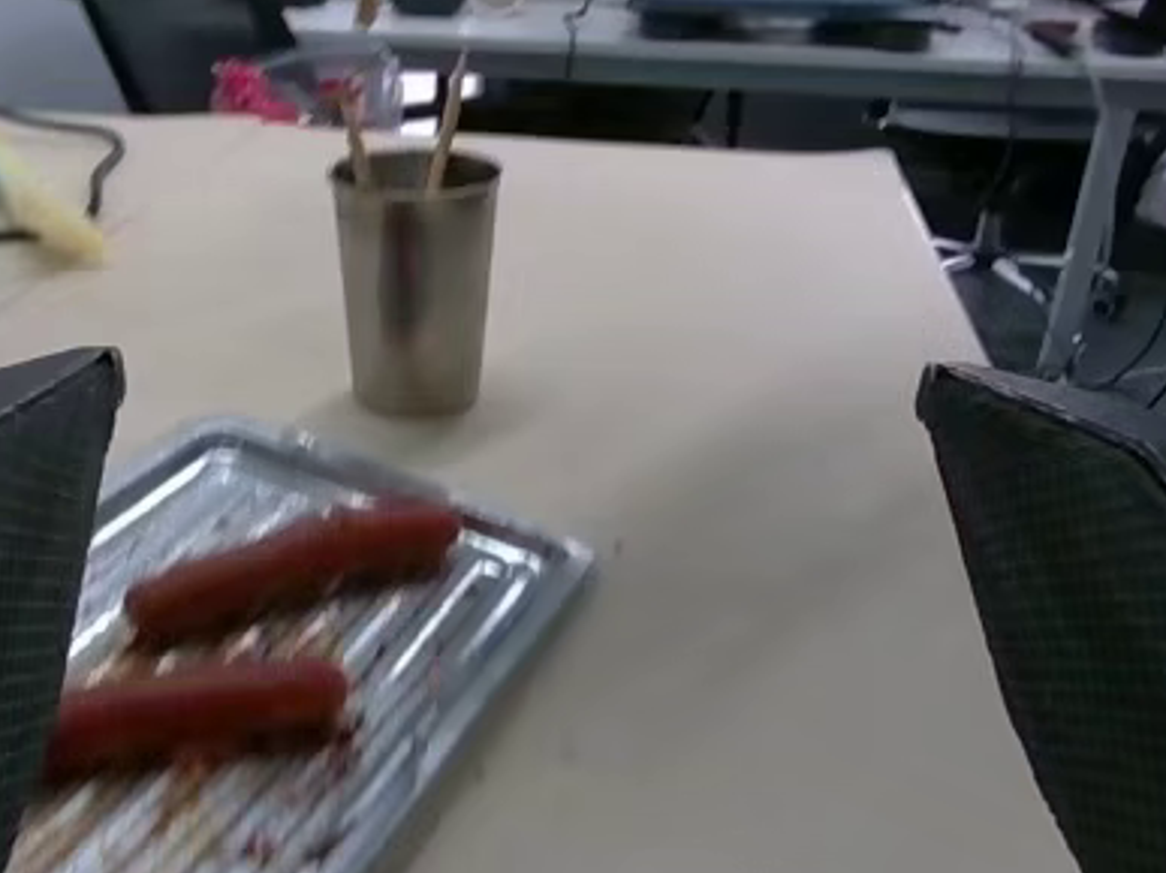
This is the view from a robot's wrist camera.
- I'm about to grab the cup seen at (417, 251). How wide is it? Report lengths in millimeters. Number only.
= 51
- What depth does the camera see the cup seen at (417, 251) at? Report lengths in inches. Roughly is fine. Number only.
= 16
